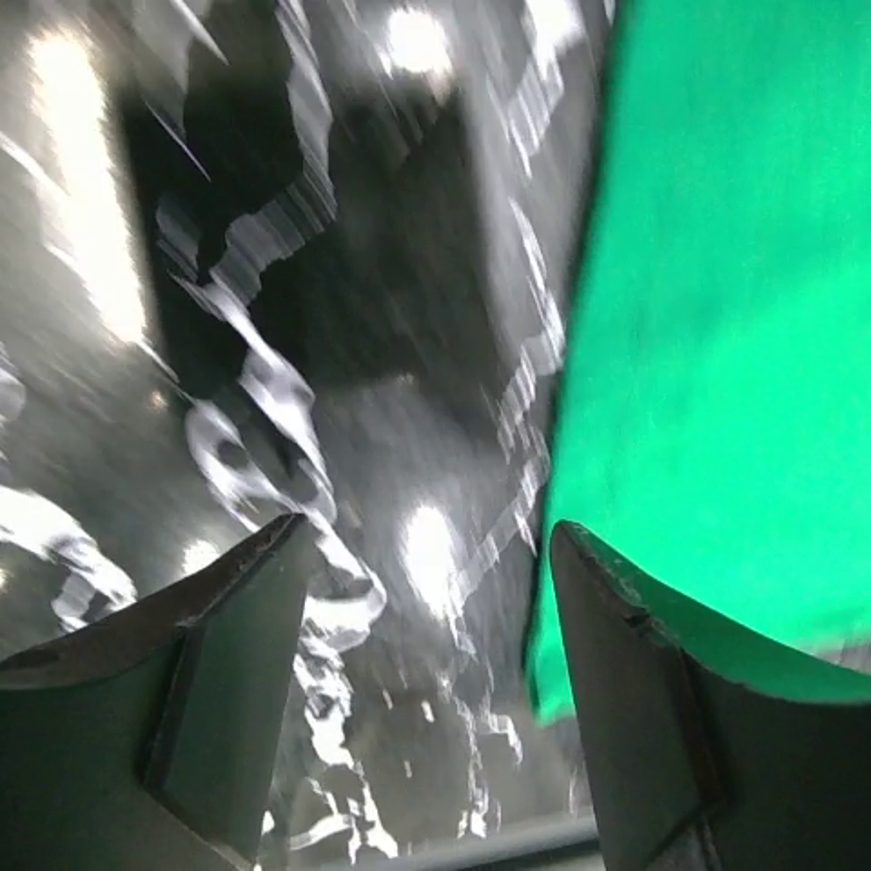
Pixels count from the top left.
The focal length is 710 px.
Could you tell me how far to the left or right the green cloth at (788, 421) is from the fingers (millimeters)? No need to be exact. Reply in plain English.
=> Something like 89 millimeters to the right.
In the approach direction, what's the distance between the fingertips and the green cloth at (788, 421) (millimeters)? No need to be exact. Reply in plain English.
=> Around 37 millimeters forward.
